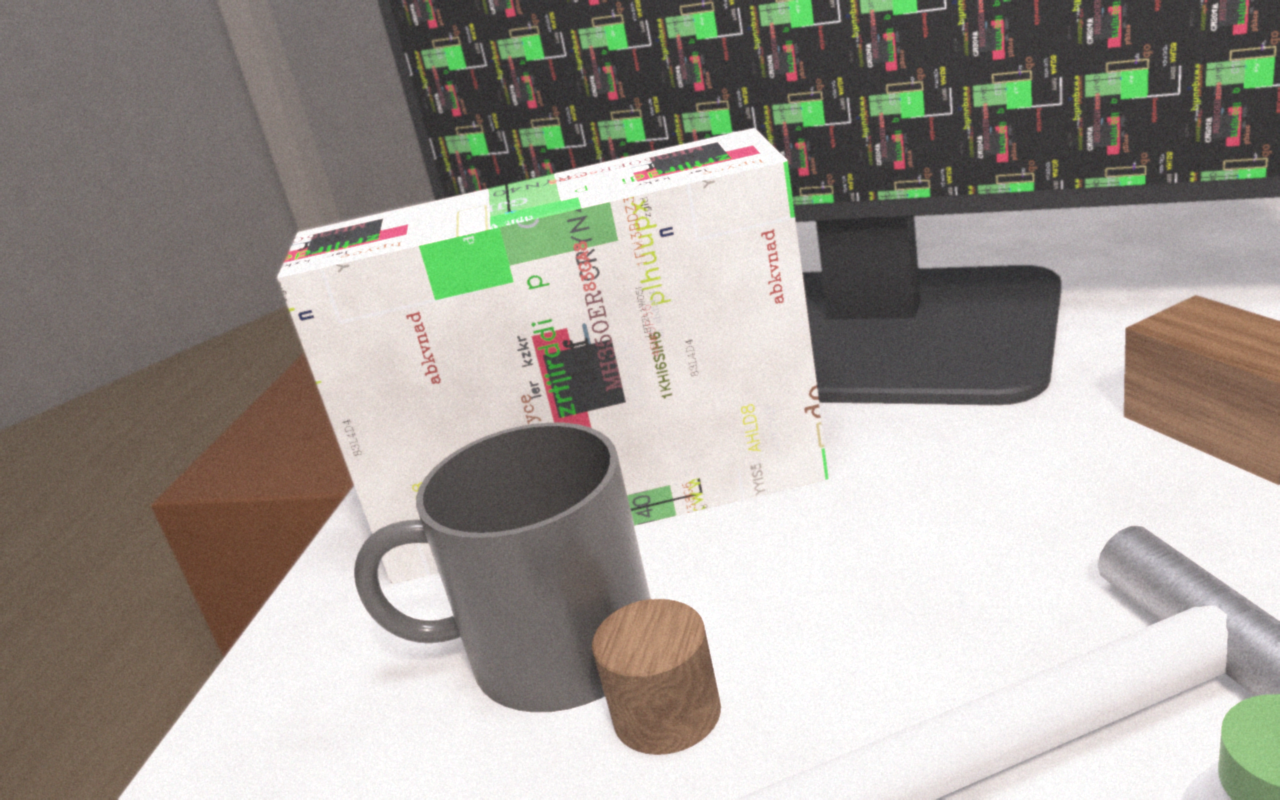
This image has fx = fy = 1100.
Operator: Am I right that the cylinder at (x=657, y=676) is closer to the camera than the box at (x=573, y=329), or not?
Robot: Yes
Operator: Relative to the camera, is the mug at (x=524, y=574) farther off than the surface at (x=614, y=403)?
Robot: No
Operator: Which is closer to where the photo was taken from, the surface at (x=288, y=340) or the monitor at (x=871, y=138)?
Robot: The monitor at (x=871, y=138)
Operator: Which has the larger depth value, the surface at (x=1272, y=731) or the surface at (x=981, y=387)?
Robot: The surface at (x=981, y=387)
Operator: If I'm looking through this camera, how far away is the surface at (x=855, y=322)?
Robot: 0.693 meters
